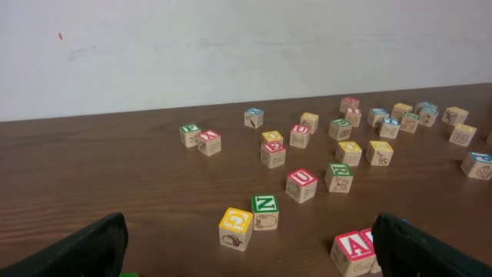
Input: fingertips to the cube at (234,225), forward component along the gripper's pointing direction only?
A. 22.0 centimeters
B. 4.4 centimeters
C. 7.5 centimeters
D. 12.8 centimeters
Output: D. 12.8 centimeters
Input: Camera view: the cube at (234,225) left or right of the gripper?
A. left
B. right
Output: A. left
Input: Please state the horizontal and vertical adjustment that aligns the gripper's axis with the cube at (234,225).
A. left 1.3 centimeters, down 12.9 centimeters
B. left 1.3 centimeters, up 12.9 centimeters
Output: A. left 1.3 centimeters, down 12.9 centimeters
